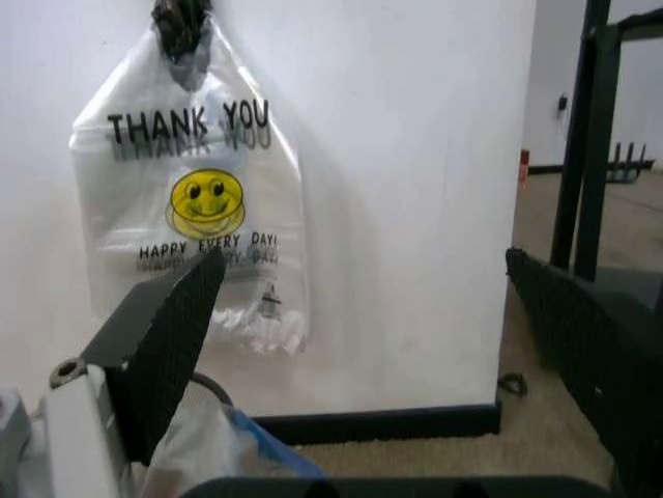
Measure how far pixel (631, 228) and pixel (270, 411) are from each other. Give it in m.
about 1.821 m
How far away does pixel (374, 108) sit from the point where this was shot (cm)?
about 51.1 cm
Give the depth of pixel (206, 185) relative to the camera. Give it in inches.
about 19.8 in
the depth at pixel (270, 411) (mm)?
about 632 mm
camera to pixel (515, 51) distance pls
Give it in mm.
about 494 mm
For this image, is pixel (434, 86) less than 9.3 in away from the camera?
no
